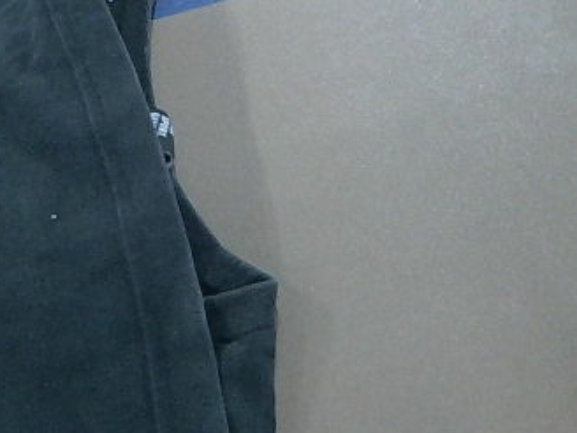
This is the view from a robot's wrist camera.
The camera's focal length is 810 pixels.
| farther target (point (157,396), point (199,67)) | point (199,67) |
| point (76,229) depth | 11.2 inches |
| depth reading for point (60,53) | 12.0 inches |
